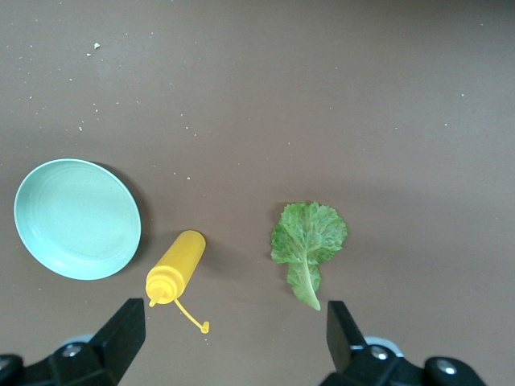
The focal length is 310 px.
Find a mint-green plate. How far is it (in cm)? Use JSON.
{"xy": [77, 220], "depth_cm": 50.0}
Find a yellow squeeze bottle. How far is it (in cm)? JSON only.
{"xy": [169, 277], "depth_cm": 35.2}
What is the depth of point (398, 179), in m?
0.465
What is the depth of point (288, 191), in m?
0.478
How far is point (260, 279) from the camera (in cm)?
51.9
